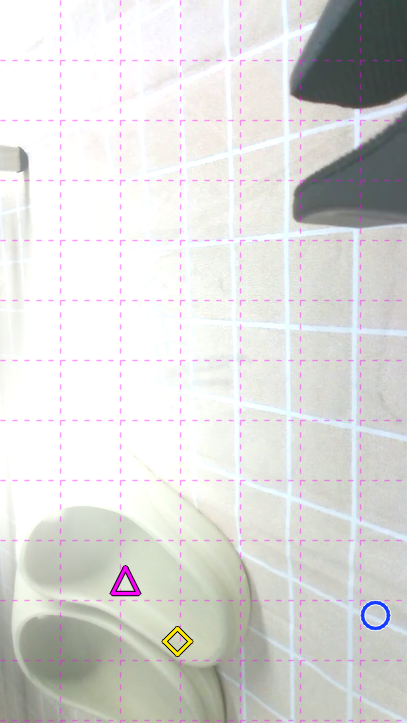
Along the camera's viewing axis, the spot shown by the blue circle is 0.291 meters out.
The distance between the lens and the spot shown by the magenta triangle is 0.410 meters.
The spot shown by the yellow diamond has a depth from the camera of 0.370 meters.
